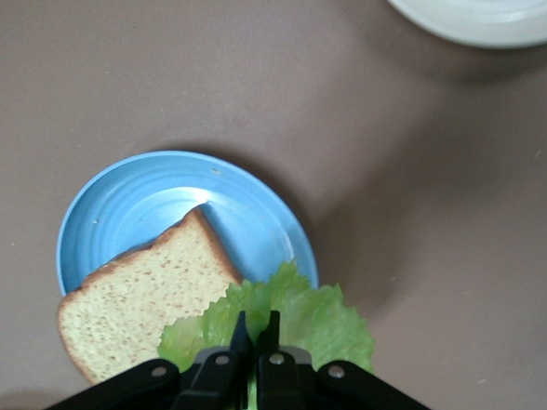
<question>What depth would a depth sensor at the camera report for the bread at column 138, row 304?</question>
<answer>10.4 inches</answer>
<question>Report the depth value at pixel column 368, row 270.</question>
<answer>10.8 inches</answer>
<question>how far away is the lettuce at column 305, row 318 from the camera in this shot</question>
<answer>6.7 inches</answer>
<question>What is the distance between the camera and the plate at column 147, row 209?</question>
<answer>10.9 inches</answer>
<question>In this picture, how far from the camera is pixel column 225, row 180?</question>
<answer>10.1 inches</answer>
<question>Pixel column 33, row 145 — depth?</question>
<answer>11.2 inches</answer>
